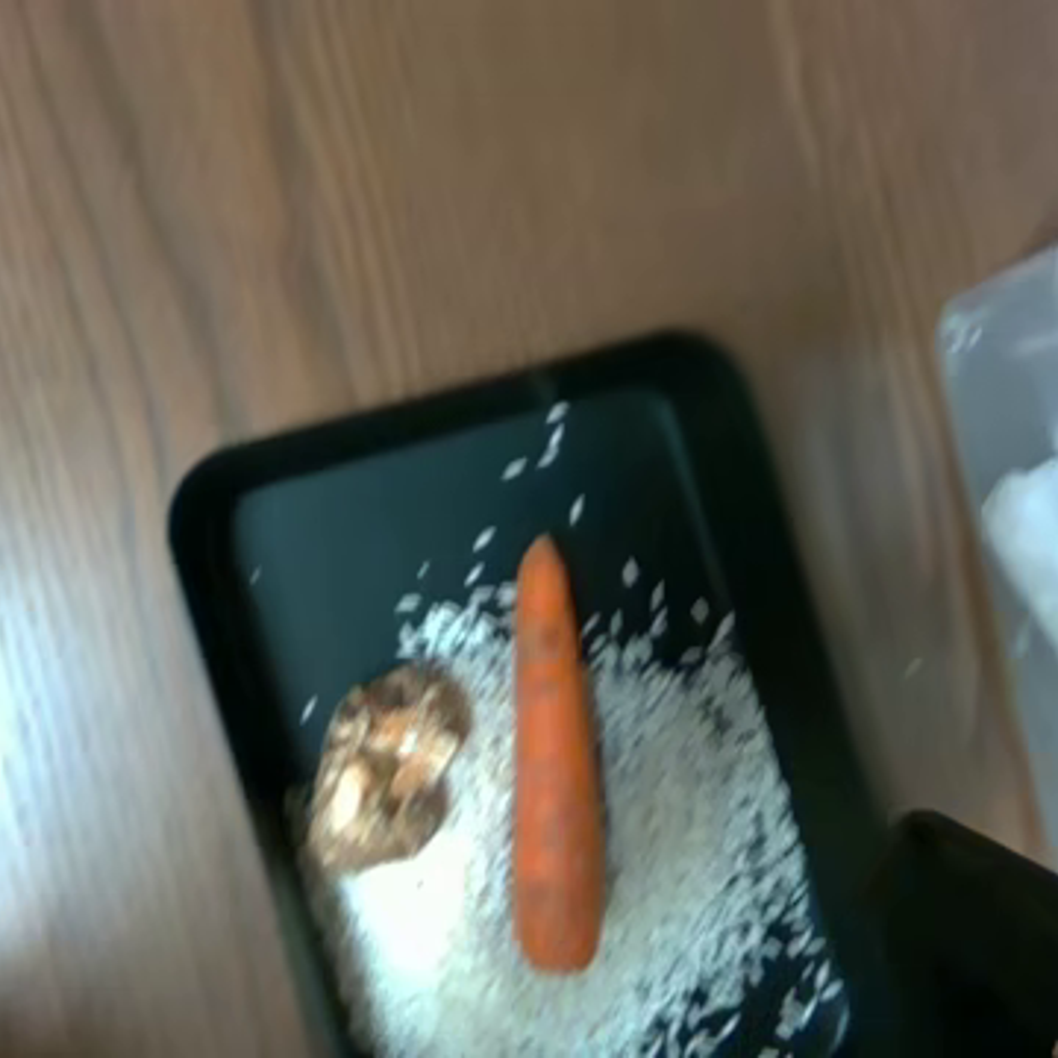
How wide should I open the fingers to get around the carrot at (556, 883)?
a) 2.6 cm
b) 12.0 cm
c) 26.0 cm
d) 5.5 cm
a
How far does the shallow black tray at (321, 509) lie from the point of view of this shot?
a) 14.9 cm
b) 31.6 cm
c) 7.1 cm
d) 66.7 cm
b
